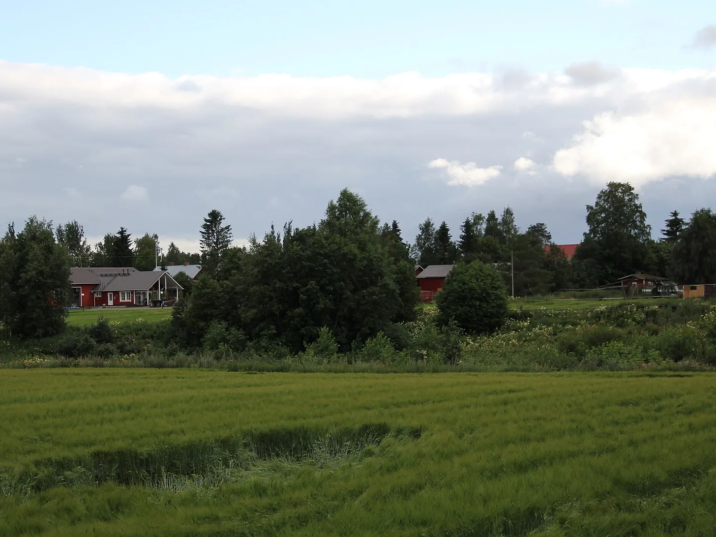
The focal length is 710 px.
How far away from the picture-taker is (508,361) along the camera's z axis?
28.3 metres

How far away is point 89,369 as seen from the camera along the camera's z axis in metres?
27.7

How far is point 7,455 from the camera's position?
1118cm

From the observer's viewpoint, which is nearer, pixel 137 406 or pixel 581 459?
pixel 581 459

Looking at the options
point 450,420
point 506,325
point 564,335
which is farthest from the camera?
point 506,325

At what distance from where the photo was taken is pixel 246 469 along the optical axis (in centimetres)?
1125

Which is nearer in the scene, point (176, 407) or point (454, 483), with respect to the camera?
point (454, 483)

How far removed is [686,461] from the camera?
10034 millimetres

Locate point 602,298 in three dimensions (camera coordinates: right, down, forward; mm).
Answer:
(22611, 2768, 67040)

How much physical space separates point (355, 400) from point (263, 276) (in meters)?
29.0

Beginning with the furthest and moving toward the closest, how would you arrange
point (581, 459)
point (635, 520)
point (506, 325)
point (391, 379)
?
point (506, 325), point (391, 379), point (581, 459), point (635, 520)

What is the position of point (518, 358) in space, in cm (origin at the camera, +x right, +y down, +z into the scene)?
(639, 361, 2873)

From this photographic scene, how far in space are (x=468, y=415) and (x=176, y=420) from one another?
580cm

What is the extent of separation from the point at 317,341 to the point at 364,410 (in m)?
25.4

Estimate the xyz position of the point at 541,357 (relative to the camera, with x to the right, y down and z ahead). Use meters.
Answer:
(7.36, 3.58, 29.00)

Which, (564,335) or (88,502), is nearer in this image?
(88,502)

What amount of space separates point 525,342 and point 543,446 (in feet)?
99.0

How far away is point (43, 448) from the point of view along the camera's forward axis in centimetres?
1163

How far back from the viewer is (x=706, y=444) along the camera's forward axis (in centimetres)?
1098

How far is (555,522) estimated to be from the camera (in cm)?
790

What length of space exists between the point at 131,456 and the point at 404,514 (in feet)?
17.5

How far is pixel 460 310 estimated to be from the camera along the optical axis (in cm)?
4782

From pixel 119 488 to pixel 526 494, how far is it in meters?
5.44
